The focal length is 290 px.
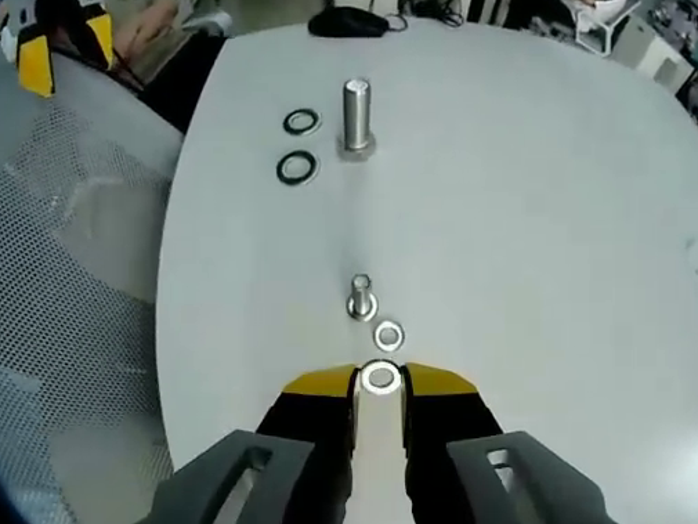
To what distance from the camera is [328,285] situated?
19.3 centimetres

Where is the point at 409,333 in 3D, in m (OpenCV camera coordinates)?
(0.038, 0.046, 0.180)

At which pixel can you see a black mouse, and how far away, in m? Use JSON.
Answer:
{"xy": [347, 22], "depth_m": 0.286}

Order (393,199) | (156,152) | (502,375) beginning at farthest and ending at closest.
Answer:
(156,152) > (393,199) > (502,375)

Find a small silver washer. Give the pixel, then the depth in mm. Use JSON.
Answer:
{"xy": [382, 378], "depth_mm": 122}

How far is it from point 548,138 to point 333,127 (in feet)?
0.738

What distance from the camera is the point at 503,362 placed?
0.169 m

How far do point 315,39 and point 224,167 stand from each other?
239mm

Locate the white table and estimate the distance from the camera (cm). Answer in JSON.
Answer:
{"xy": [527, 208], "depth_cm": 20.9}

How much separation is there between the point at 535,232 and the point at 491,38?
13.96 inches

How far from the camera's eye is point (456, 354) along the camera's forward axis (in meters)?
0.173

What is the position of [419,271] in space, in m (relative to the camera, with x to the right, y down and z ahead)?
(0.047, 0.007, 0.194)

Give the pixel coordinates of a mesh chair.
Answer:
(57, 320)

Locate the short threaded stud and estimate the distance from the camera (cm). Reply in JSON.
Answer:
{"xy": [361, 296], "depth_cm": 14.2}

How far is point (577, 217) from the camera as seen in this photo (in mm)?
204

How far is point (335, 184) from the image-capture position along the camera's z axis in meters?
0.221

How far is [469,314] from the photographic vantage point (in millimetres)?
182

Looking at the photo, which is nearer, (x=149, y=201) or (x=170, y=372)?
(x=170, y=372)

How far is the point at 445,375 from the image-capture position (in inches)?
3.77

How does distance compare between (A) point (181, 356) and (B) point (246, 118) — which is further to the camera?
(B) point (246, 118)

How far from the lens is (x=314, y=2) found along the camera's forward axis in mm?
1921

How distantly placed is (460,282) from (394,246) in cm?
5.2
